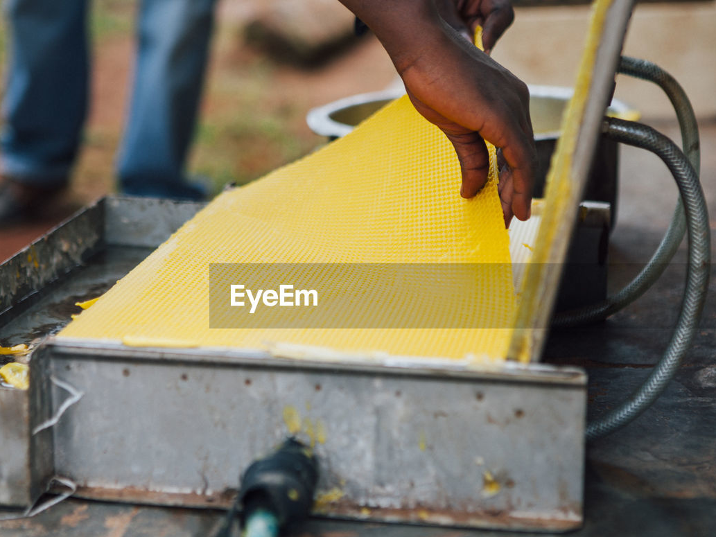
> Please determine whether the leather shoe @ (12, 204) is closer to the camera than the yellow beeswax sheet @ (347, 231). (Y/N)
N.
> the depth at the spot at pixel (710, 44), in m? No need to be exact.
~1.96 m.
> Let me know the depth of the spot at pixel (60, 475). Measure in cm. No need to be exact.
~82 cm.
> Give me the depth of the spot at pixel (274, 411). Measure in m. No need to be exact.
~0.79 m.
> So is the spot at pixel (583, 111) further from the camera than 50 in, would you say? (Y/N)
N.
